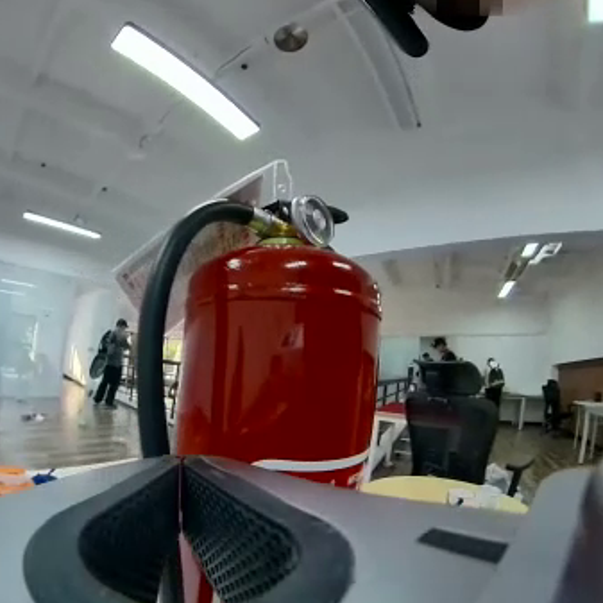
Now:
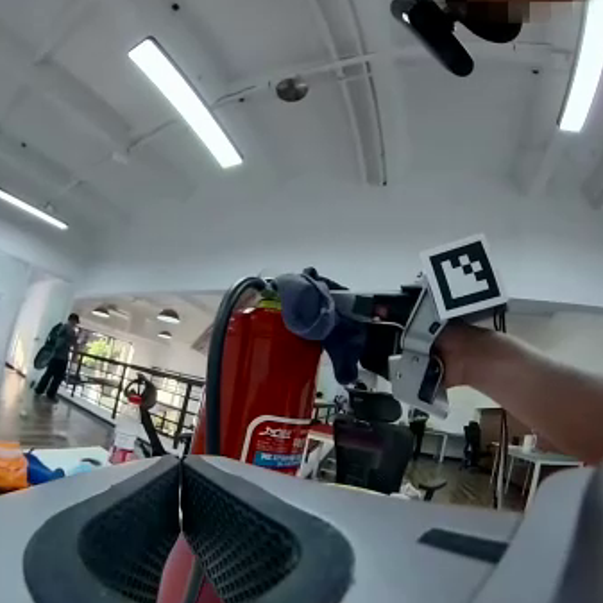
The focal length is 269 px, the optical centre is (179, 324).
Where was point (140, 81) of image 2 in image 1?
[134, 72]
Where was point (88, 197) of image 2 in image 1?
[115, 202]
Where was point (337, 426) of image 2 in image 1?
[409, 404]
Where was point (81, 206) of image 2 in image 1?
[111, 212]
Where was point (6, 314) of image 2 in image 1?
[57, 329]
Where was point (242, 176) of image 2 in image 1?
[264, 144]
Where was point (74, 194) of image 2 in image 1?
[101, 201]
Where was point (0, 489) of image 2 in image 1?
hidden
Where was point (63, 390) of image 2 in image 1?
[121, 396]
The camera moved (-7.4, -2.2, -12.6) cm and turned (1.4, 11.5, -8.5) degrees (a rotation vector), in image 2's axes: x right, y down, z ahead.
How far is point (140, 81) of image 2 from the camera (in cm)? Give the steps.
In image 1: (134, 72)
Lens distortion: too large to triangulate
Depth by eye ≈ 221.7 cm
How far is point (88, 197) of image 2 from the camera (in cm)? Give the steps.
In image 1: (115, 202)
Lens distortion: too large to triangulate
Depth by eye ≈ 427.4 cm
